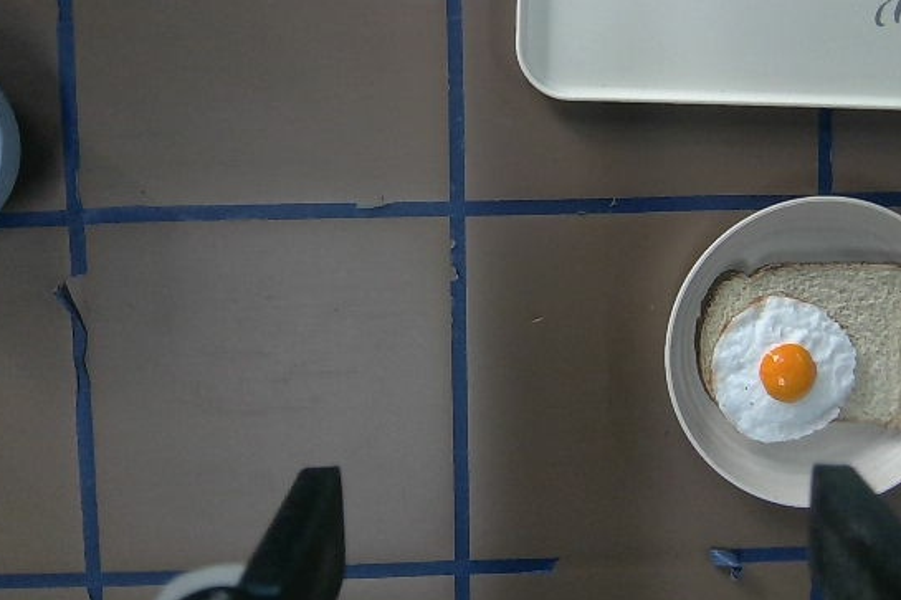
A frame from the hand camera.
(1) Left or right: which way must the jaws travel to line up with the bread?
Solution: right
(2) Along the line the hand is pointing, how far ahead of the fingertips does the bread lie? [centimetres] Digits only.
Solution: 33.0
